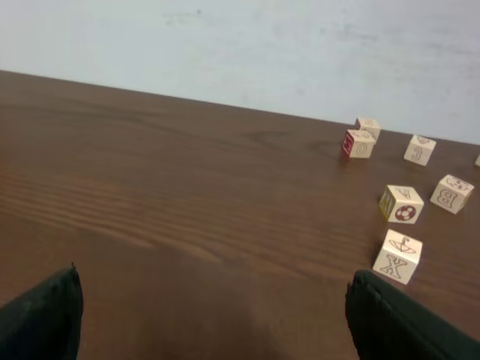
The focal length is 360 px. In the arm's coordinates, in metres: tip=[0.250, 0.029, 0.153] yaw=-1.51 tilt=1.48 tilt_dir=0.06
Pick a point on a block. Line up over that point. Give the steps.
Block: pixel (400, 253)
Spot straight below the gripper: below the picture
Error right in the picture ≈ 0.172 m
Error up in the picture ≈ 0.159 m
Picture right, in the arm's axes = (cos(yaw), sin(yaw)) = (cos(-1.51), sin(-1.51)) = (0.061, -0.998)
Picture up, in the arm's axes = (-sin(yaw), cos(yaw)) = (0.998, 0.061)
Move = error right × picture right + error up × picture up = 0.172 × (0.061, -0.998) + 0.159 × (0.998, 0.061) = (0.169, -0.162) m
New position = tip + move = (0.250, 0.029) + (0.169, -0.162) = (0.419, -0.133) m
Length of the move = √(0.169² + (-0.162)²) = 0.234 m
Lined up to begin with (within 0.02 m)? 0.234 ≥ 0.02, so no
